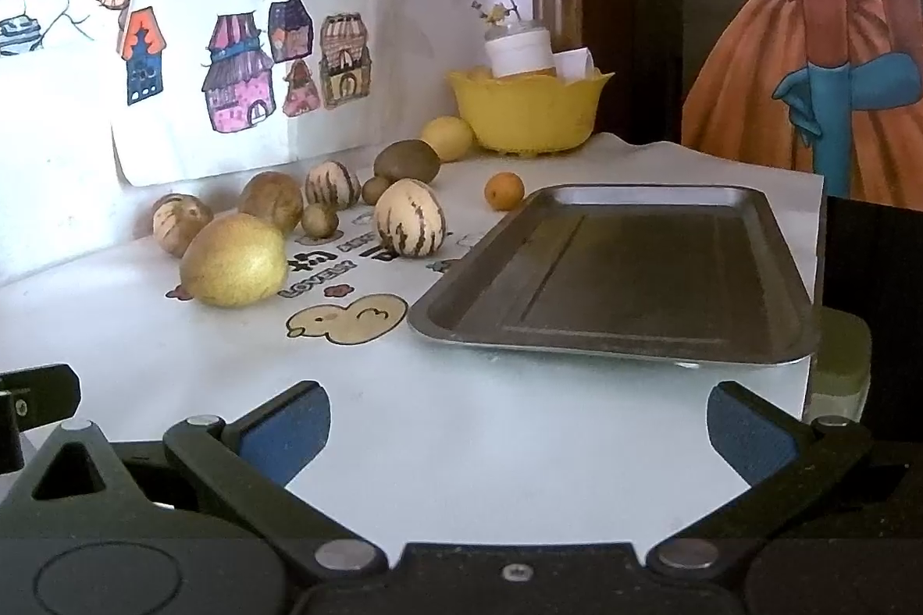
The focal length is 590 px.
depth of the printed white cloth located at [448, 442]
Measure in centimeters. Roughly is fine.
~22 centimeters.

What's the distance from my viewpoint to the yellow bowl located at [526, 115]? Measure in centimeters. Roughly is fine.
~68 centimeters.

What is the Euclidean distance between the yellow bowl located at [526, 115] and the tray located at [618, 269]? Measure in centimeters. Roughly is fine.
~35 centimeters.

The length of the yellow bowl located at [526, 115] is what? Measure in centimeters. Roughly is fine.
~17 centimeters.

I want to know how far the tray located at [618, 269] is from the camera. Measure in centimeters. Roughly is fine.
~38 centimeters.

